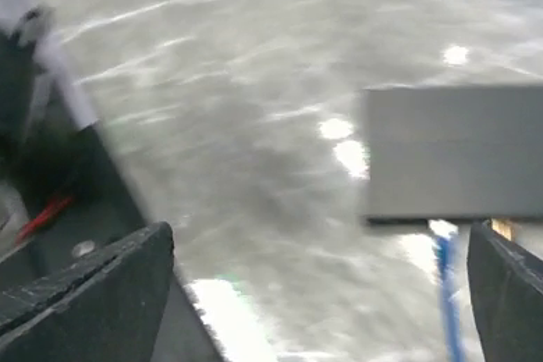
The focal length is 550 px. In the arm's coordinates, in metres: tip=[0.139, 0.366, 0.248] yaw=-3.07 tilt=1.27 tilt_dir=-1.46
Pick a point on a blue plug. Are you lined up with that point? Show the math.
Blue plug: pixel (440, 233)
Where the gripper would land, going straight down: (377, 334)
Gap right in the picture: about 0.046 m
Gap up in the picture: about 0.069 m
Picture right, in the arm's axes = (cos(yaw), sin(yaw)) = (cos(-3.07), sin(-3.07)) = (-0.997, -0.072)
Picture up, in the arm's axes = (-sin(yaw), cos(yaw)) = (0.072, -0.997)
Move = gap right * picture right + gap up * picture up = 0.046 * (-0.997, -0.072) + 0.069 * (0.072, -0.997) = (-0.041, -0.072) m
New position = tip + move = (0.139, 0.366) + (-0.041, -0.072) = (0.098, 0.294) m
Distance to move = sqrt((-0.041)^2 + (-0.072)^2) = 0.083 m
Lined up (within 0.02 m)? 0.083 >= 0.02, so no
